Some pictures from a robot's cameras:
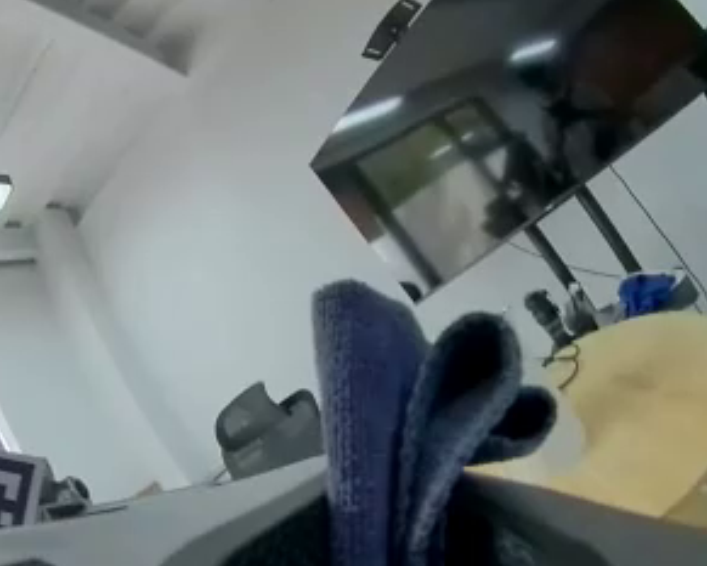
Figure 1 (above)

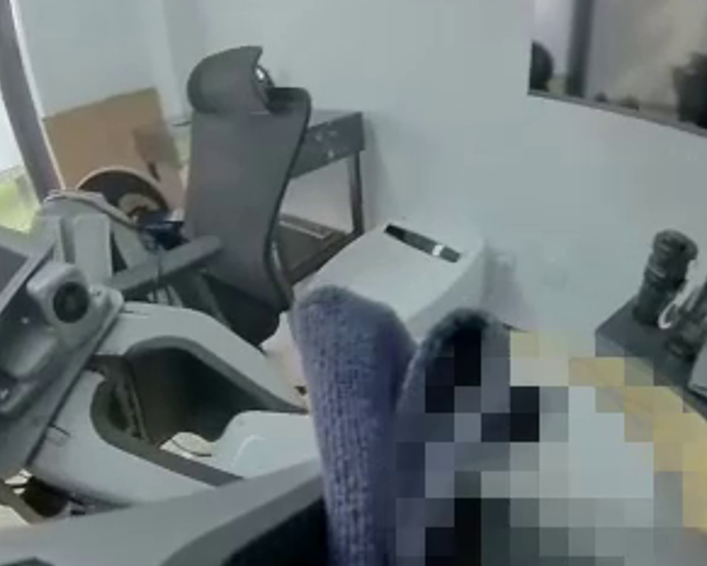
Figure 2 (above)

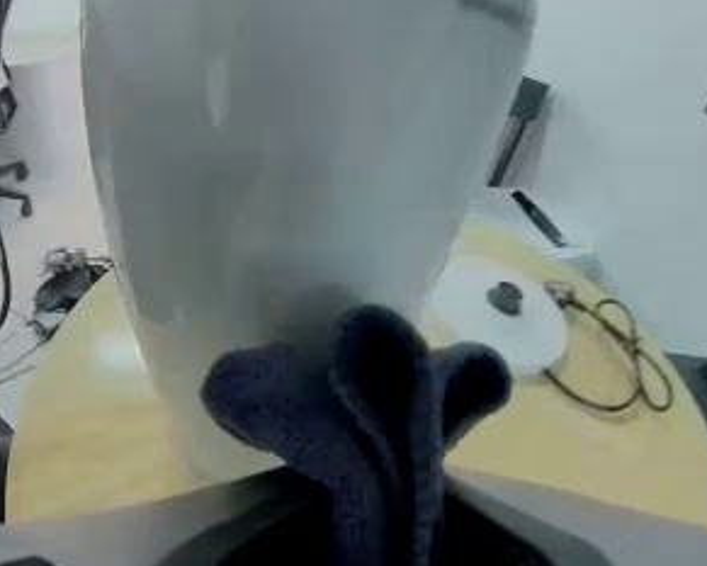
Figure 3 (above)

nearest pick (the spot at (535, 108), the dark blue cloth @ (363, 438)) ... dark blue cloth @ (363, 438)
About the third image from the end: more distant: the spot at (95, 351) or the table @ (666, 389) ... spot at (95, 351)
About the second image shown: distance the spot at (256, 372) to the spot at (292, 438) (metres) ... 0.04
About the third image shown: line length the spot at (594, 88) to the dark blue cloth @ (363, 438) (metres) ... 1.35
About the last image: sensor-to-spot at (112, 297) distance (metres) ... 0.27
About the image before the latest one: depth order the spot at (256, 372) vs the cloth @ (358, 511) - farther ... spot at (256, 372)
